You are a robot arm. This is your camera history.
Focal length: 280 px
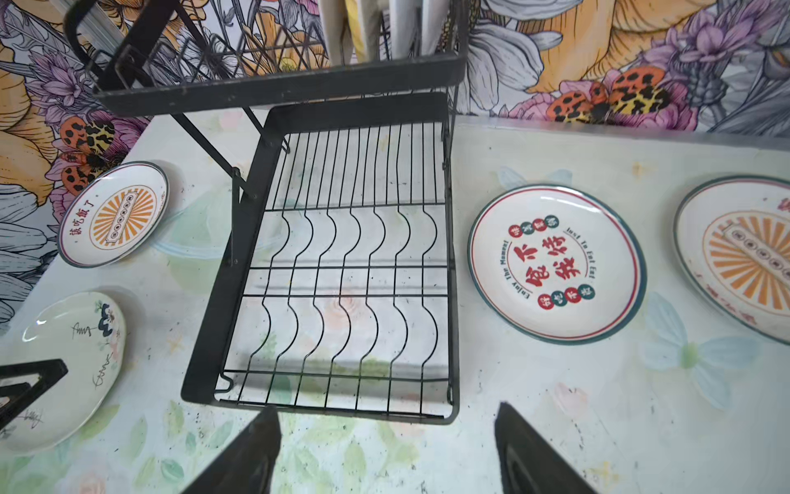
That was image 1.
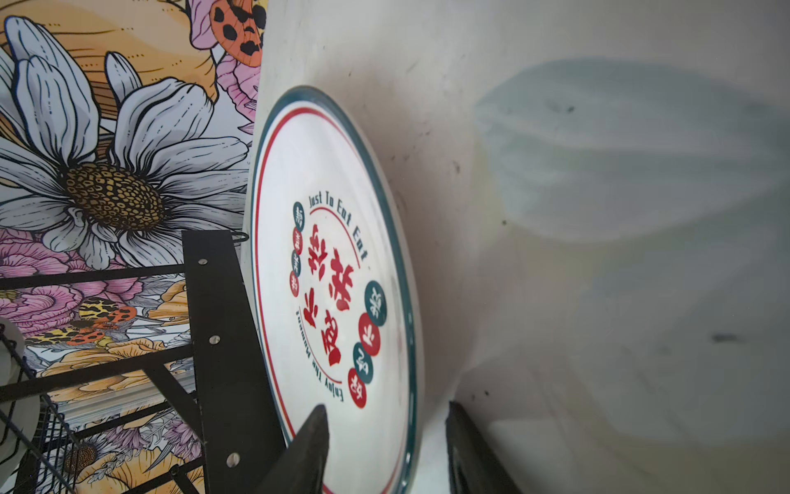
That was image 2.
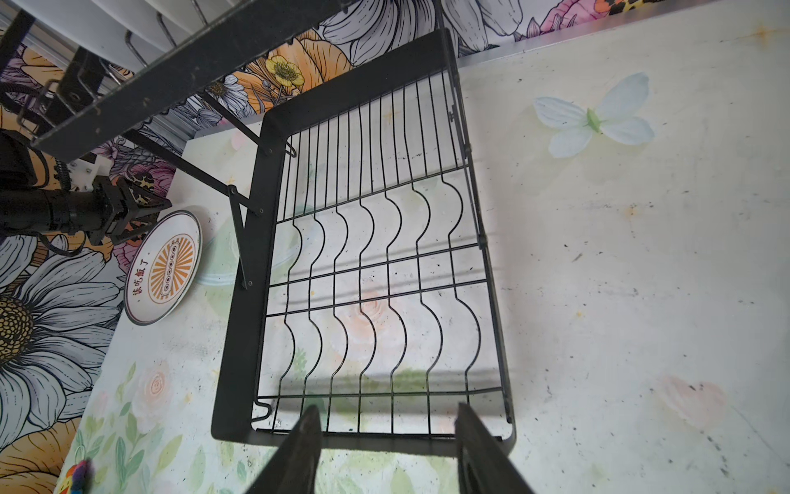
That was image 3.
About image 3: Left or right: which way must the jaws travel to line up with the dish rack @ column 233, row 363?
left
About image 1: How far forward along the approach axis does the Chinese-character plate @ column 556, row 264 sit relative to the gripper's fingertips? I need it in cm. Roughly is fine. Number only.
25
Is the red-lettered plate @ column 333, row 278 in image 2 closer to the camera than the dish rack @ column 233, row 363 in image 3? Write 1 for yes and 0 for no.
1
